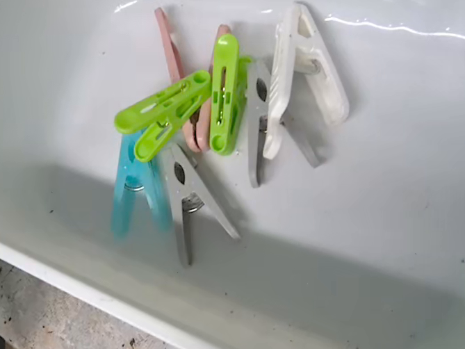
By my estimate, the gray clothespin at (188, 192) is 22.6 cm from the camera.
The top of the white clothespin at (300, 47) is 2.5 cm above the tabletop.
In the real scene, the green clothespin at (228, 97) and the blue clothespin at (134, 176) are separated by 5.9 cm, point to point.
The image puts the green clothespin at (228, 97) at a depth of 21.8 cm.
